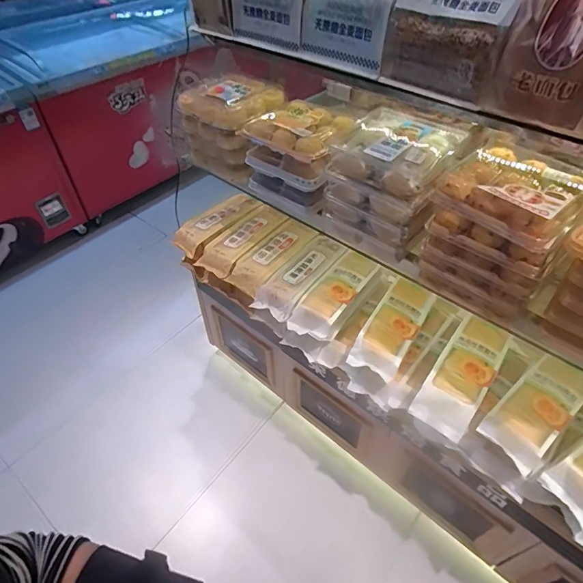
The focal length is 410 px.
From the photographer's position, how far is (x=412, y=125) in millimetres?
788

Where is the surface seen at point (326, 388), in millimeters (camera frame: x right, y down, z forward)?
(109, 300, 1257)

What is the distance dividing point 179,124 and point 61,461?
128.7cm

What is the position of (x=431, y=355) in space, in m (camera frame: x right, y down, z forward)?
(0.351, 0.161, 1.020)

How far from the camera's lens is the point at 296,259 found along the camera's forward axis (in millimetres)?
1151

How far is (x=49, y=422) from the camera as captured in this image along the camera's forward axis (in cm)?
161.9

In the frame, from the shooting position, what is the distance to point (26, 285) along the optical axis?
209.9 centimetres

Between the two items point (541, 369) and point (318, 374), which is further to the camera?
point (318, 374)

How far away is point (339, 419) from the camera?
4.395 ft

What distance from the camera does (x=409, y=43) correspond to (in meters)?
0.650

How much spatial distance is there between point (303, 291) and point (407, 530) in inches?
34.51

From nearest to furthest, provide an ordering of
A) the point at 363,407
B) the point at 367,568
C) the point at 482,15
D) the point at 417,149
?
1. the point at 482,15
2. the point at 417,149
3. the point at 363,407
4. the point at 367,568

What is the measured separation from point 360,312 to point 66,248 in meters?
1.735

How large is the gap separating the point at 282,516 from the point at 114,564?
47.12 inches

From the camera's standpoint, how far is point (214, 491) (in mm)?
1415

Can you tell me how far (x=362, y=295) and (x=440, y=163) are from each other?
0.481 m

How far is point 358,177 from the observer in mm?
752

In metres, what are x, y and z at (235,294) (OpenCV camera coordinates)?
(-0.169, 0.009, 1.214)

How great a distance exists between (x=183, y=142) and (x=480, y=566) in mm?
1487

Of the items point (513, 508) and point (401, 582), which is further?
point (401, 582)

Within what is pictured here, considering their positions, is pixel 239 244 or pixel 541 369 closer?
pixel 541 369

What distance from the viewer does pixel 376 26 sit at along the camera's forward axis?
682mm

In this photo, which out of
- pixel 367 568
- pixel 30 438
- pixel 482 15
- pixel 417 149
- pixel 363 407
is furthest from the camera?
pixel 30 438
